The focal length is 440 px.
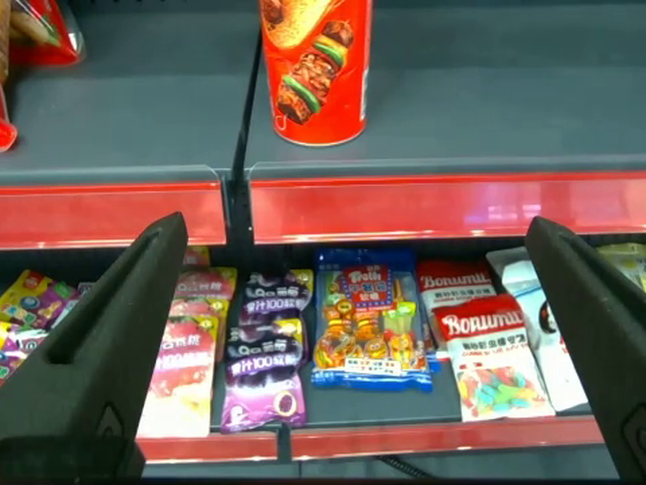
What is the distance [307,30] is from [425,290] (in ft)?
1.711

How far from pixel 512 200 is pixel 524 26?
273 millimetres

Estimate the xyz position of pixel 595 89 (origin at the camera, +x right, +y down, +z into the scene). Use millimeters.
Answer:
(216, -121, 348)

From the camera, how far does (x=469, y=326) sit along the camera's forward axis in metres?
0.619

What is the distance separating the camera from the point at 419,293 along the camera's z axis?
695mm

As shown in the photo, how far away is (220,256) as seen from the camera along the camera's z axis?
0.747 metres

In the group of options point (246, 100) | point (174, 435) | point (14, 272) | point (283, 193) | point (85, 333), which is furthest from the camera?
point (14, 272)

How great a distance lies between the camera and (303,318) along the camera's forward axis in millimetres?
667

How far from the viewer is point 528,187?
0.270m

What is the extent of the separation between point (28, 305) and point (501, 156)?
714 millimetres

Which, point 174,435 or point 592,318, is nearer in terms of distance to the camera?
point 592,318

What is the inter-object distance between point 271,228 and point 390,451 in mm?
430

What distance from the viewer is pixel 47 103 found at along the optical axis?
0.347m

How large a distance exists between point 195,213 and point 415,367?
1.372ft

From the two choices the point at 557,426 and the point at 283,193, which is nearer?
the point at 283,193

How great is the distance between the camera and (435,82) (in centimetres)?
35.8

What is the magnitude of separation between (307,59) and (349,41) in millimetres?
26

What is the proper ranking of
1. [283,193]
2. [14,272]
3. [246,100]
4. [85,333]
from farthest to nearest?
1. [14,272]
2. [246,100]
3. [283,193]
4. [85,333]

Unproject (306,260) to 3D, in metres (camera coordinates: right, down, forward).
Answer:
(-0.026, 0.031, 0.731)

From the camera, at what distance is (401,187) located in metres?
0.270

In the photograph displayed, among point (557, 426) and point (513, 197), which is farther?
point (557, 426)

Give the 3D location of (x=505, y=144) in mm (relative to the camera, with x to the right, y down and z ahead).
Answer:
(120, -64, 290)

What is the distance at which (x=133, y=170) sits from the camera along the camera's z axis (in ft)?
0.904
